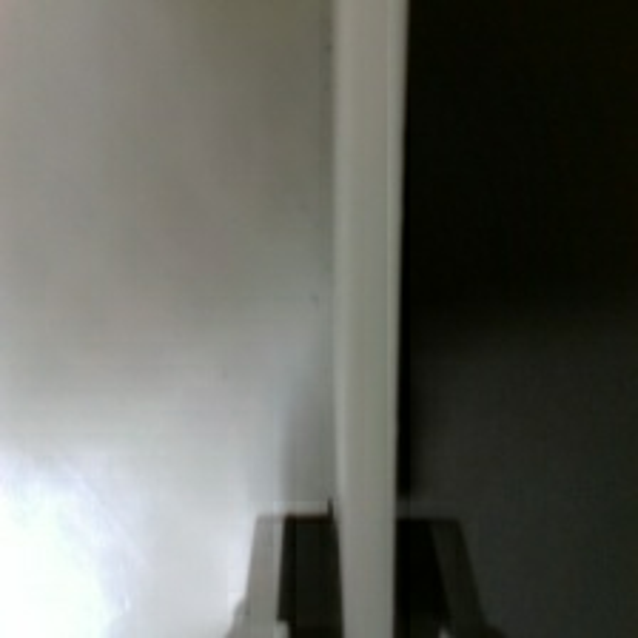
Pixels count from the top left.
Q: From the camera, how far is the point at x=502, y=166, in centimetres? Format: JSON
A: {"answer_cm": 6.8}
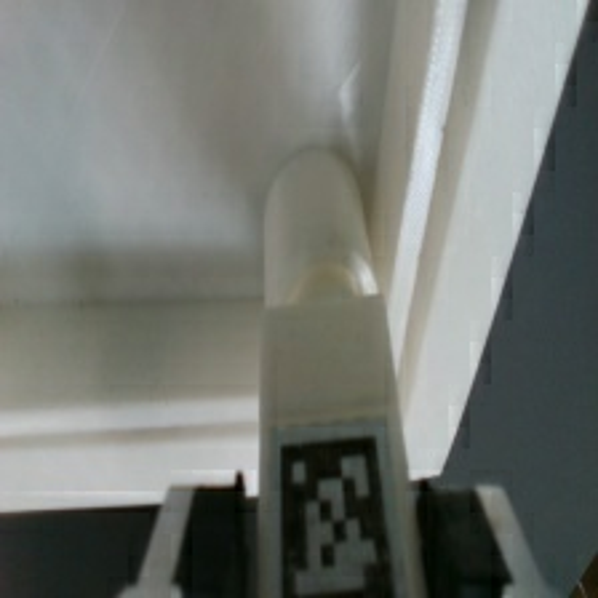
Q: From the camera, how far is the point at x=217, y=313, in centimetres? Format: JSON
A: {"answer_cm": 14.8}
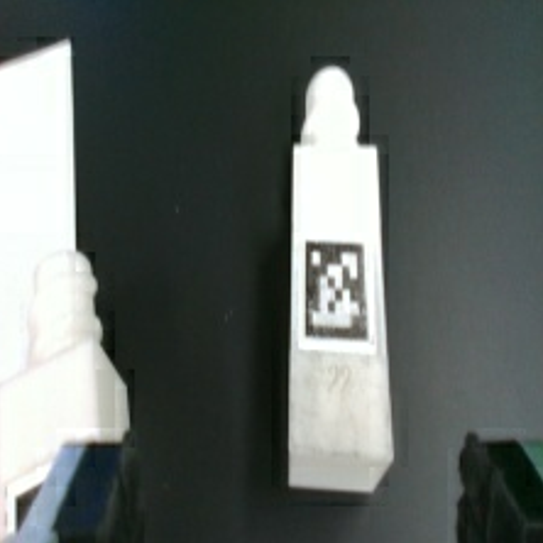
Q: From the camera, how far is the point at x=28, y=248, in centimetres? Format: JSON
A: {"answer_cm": 16.9}
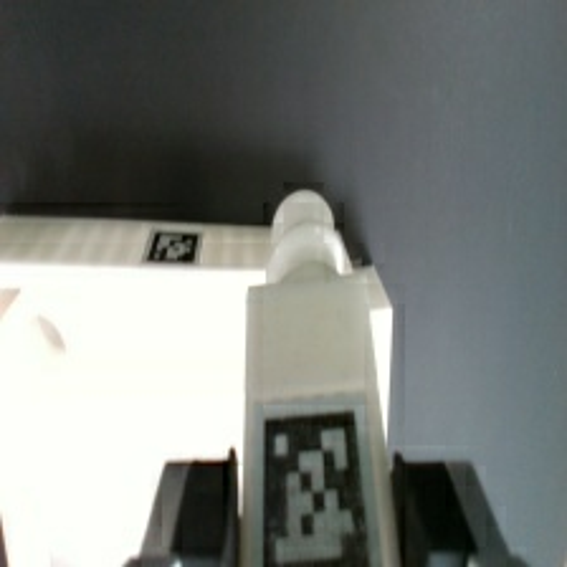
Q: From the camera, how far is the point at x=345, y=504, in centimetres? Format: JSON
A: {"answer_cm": 8.0}
